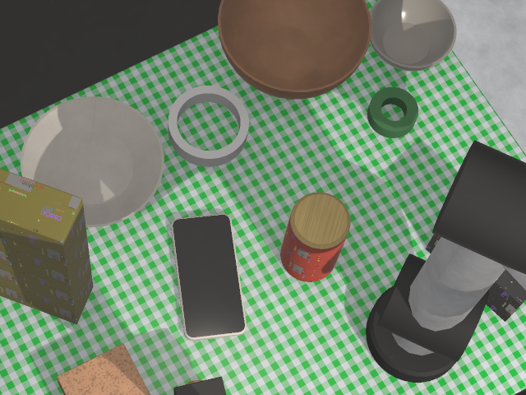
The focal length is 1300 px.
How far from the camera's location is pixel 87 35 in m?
2.127

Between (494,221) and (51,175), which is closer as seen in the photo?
(494,221)

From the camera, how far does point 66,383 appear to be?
4.614ft

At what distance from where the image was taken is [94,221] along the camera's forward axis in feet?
4.883

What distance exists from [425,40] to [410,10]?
4.3cm

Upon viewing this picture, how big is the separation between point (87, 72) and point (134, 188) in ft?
2.495

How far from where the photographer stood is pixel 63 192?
123.1cm

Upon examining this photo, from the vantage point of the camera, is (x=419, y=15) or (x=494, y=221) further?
(x=419, y=15)

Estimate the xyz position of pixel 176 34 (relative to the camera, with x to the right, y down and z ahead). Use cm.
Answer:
(-15.4, -28.8, 230.0)

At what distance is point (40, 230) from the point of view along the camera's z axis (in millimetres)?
1215

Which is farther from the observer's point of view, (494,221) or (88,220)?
(88,220)

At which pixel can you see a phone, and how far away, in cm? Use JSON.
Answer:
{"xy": [208, 277], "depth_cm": 148.8}

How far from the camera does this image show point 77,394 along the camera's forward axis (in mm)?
1403

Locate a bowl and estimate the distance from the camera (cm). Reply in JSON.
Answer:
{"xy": [412, 33], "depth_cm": 163.7}

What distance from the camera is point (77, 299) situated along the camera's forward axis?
140.8 centimetres

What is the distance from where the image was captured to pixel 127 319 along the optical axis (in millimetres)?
1470

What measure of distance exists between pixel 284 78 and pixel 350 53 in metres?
0.087

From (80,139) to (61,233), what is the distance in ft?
1.133

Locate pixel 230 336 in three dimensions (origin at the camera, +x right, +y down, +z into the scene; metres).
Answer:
(-0.037, 0.158, 1.472)
